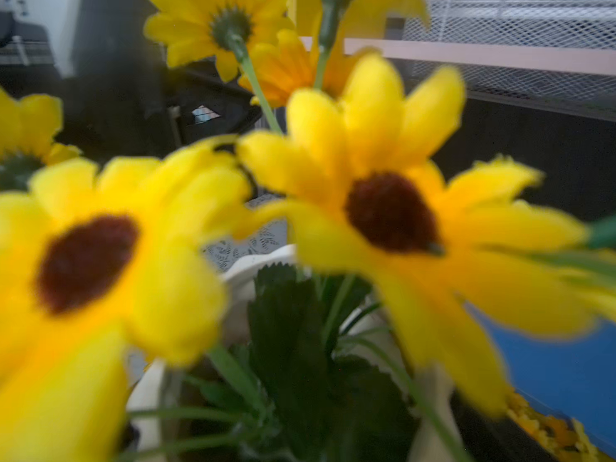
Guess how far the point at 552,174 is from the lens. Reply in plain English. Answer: Its depth is about 18.6 inches.
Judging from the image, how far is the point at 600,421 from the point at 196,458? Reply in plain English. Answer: It's about 14.4 inches.
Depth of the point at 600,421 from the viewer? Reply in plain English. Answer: That's 10.2 inches.
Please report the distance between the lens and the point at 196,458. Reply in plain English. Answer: The point at 196,458 sits about 3.0 inches away.
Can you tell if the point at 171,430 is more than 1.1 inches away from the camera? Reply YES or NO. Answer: YES.
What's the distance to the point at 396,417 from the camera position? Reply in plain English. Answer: It's about 2.6 inches away.
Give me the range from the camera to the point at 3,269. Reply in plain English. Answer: Roughly 2.7 inches from the viewpoint.
